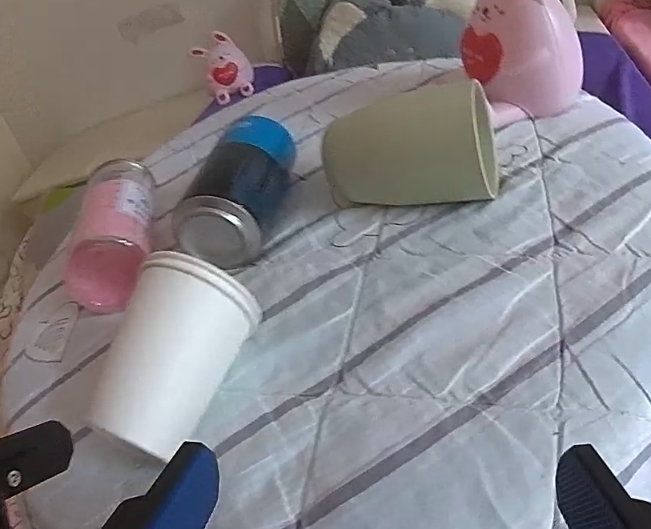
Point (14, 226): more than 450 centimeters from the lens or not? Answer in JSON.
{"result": false}
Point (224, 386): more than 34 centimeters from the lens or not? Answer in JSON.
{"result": false}
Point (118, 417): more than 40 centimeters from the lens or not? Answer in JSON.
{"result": false}
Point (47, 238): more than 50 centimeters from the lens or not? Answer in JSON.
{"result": true}
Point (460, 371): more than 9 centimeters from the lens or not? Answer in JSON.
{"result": true}
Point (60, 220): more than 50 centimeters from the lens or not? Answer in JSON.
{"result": true}
